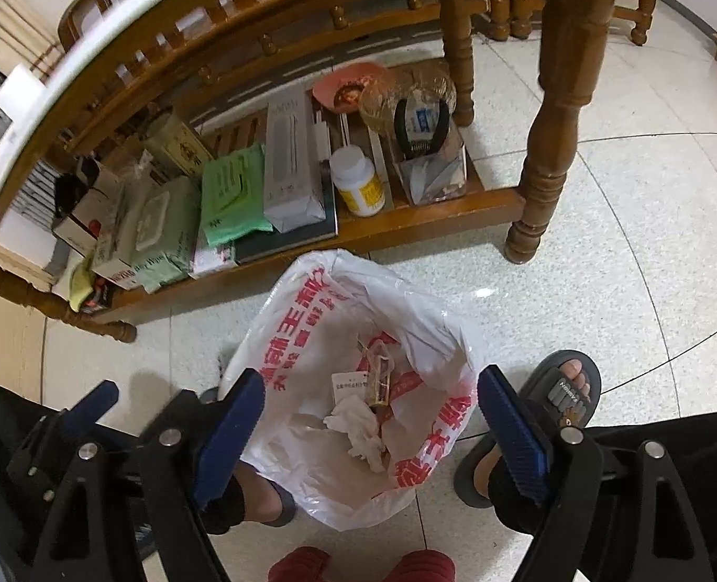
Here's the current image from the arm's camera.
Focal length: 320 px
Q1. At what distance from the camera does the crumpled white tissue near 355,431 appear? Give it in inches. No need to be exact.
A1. 16 inches

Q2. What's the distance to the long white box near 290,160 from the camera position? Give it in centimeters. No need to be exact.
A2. 38 centimeters

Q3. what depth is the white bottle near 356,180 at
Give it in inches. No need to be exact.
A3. 13 inches

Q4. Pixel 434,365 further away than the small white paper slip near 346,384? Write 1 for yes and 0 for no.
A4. 0

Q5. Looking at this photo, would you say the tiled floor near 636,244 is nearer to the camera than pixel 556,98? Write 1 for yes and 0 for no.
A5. 0

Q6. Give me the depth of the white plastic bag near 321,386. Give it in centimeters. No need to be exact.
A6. 47 centimeters

